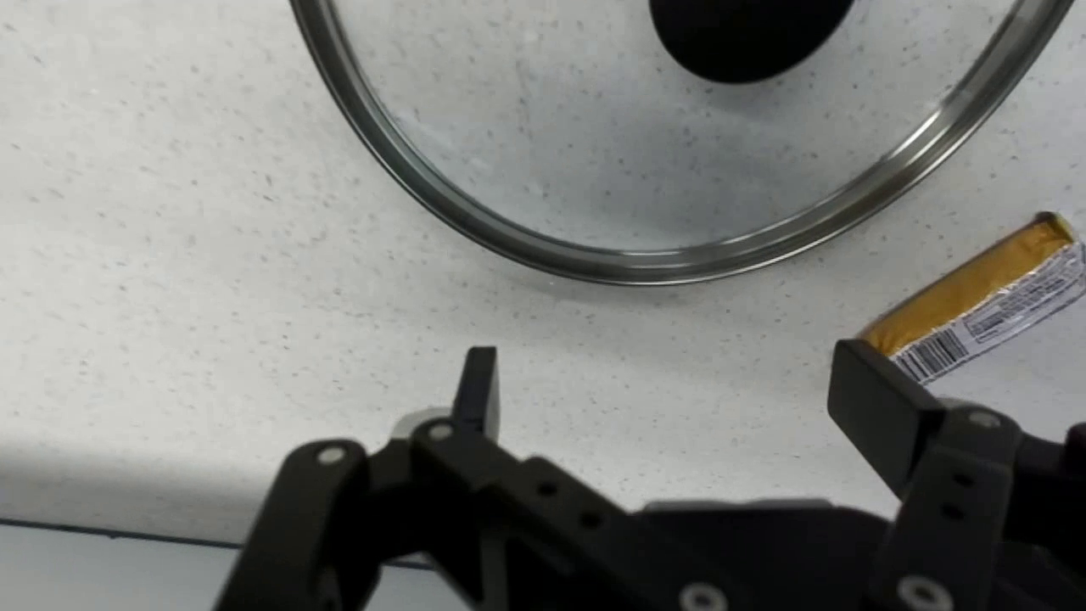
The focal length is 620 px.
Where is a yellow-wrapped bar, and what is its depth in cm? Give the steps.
Pixel: (988, 298)
Endpoints: (955, 269), (1003, 342)
Size in the image = √((1003 − 955)² + (342 − 269)²) = 87 px
True size ≈ 4.1 cm
Distance = focal length × true size ÷ size in the image = 620 × 4.1 ÷ 87 = 29.2 cm
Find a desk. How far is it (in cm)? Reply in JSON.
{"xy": [213, 298], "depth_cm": 30.0}
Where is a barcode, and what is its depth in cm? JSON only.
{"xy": [933, 352], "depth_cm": 31.3}
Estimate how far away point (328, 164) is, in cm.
26.3
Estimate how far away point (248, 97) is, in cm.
24.4
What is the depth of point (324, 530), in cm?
9.1
